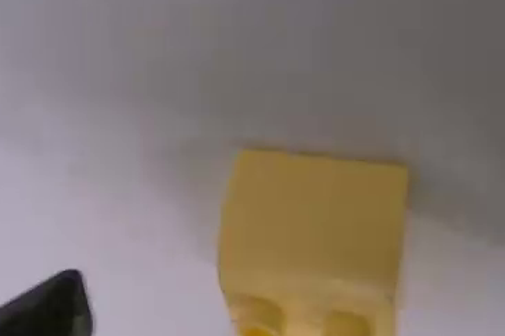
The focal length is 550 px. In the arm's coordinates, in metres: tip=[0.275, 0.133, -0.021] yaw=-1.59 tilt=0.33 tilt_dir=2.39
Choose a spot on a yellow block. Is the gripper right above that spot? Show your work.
Yellow block: at (312, 234)
Going straight down, the gripper lands at: (337, 299)
Gap right in the image ≈ -0.004 m
Gap up in the image ≈ 0.012 m
Image right, in the arm's axes = (cos(yaw), sin(yaw)) = (cos(-1.59), sin(-1.59)) = (-0.019, -1.000)
Image up, in the arm's axes = (-sin(yaw), cos(yaw)) = (1.000, -0.019)
Move = gap right × image right + gap up × image up = -0.004 × (-0.019, -1.000) + 0.012 × (1.000, -0.019) = (0.012, 0.004) m
Target = tip + move = (0.275, 0.133) + (0.012, 0.004) = (0.287, 0.137) m
Length of the move = √(0.012² + 0.004²) = 0.013 m
Lined up (within 0.02 m)? 0.013 < 0.02, so yes
